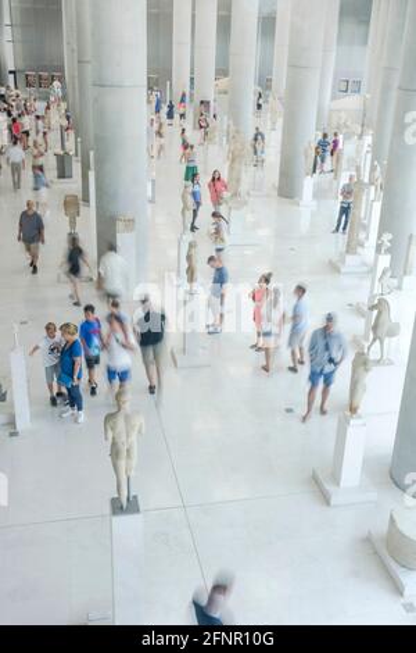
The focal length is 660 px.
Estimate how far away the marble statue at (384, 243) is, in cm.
1159.4
